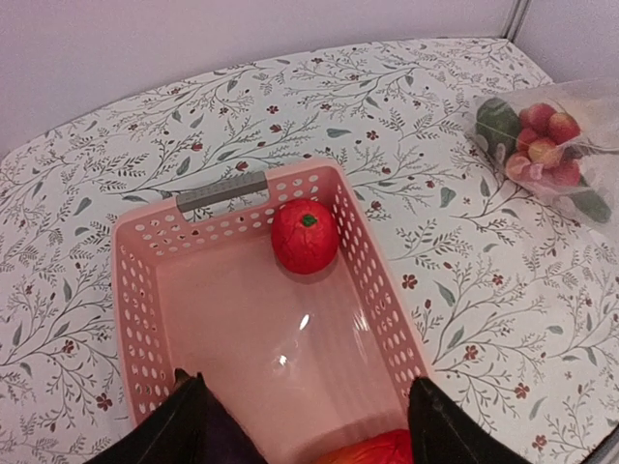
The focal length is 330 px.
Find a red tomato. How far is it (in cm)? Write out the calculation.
Position in the image: (303, 235)
Edges: (295, 199), (314, 272)
Size in pixels = √((314 − 295)² + (272 − 199)²) = 75 px
True size ≈ 6.6 cm
Depth = focal length × true size / size in pixels = 330 × 6.6 / 75 = 29.0 cm
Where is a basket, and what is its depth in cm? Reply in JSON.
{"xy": [135, 290], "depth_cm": 25.9}
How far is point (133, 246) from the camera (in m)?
0.28
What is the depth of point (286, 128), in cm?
41.9
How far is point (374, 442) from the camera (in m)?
0.21
